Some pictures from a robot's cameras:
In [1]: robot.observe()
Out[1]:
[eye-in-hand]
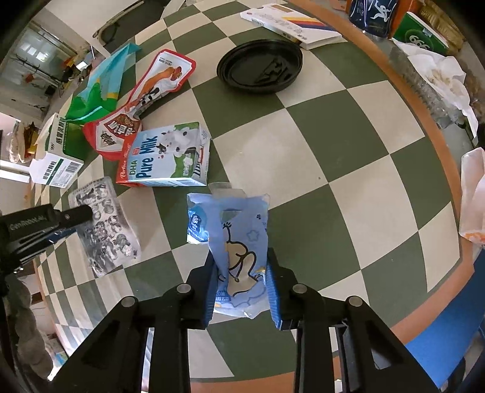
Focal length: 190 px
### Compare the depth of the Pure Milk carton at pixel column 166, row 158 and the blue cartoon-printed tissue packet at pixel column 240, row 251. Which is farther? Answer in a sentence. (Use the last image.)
Of the Pure Milk carton at pixel column 166, row 158 and the blue cartoon-printed tissue packet at pixel column 240, row 251, the one sitting further away is the Pure Milk carton.

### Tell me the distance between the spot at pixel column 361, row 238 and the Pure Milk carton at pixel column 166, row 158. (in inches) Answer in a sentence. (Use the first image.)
Measured in 3D, the distance from the spot at pixel column 361, row 238 to the Pure Milk carton at pixel column 166, row 158 is 6.8 inches.

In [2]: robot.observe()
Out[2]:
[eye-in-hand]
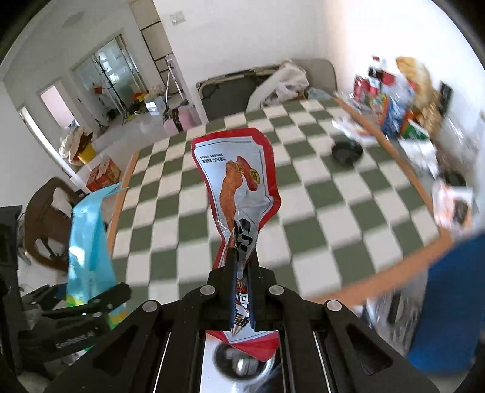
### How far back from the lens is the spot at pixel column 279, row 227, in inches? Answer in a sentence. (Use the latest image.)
Along the camera's viewing axis, the spot at pixel column 279, row 227 is 14.6 inches out.

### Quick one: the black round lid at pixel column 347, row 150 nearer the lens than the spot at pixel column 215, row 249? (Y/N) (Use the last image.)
N

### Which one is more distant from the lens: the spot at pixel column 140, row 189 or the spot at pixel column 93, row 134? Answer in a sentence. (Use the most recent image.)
Of the spot at pixel column 140, row 189 and the spot at pixel column 93, row 134, the more distant from the viewpoint is the spot at pixel column 93, row 134.

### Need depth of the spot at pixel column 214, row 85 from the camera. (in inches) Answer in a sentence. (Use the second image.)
The estimated depth of the spot at pixel column 214, row 85 from the camera is 43.9 inches.

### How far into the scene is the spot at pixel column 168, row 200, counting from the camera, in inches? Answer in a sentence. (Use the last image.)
Seen from the camera, the spot at pixel column 168, row 200 lies at a depth of 18.9 inches.

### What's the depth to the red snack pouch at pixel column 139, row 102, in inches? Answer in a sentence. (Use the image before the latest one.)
The range from the camera to the red snack pouch at pixel column 139, row 102 is 7.2 inches.

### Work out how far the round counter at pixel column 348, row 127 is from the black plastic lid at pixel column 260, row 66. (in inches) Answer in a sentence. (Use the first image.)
The direct distance between the round counter at pixel column 348, row 127 and the black plastic lid at pixel column 260, row 66 works out to 4.4 inches.

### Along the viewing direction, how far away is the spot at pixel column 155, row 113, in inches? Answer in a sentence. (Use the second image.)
The distance between the lens and the spot at pixel column 155, row 113 is 116.9 inches.

